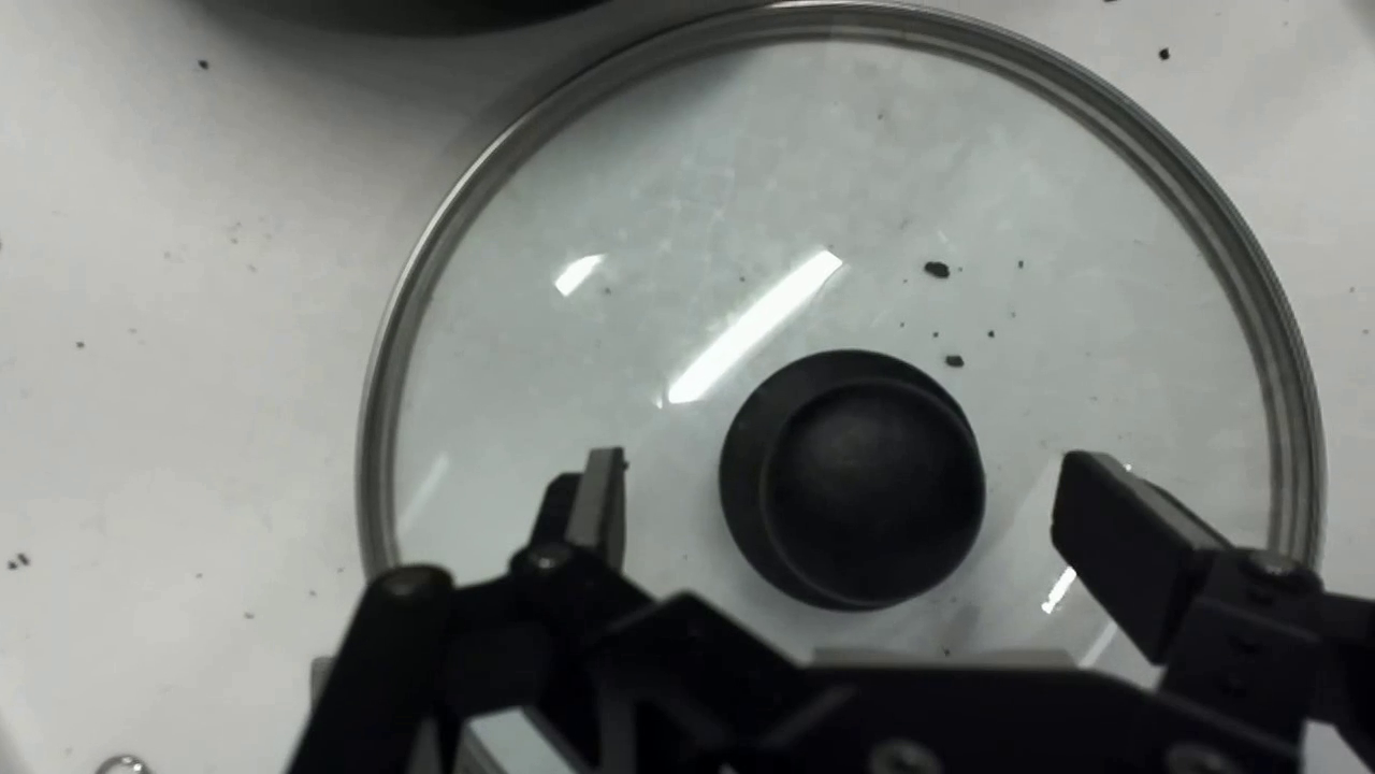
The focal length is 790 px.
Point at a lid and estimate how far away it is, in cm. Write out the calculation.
Pixel: (838, 178)
Edge pixels: (384, 323), (1298, 337)
Size in the image = sqrt((1298 - 384)**2 + (337 - 323)**2) = 914 px
True size ~ 24.8 cm
Distance = focal length * true size / size in the image = 790 * 24.8 / 914 = 21.4 cm
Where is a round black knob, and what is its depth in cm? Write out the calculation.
Pixel: (852, 469)
Edge pixels: (725, 516), (976, 444)
Size in the image = sqrt((976 - 725)**2 + (516 - 444)**2) = 261 px
True size ~ 5.6 cm
Distance = focal length * true size / size in the image = 790 * 5.6 / 261 = 17.0 cm
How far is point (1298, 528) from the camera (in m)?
0.21
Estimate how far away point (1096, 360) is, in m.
0.22
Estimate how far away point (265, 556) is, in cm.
22.3
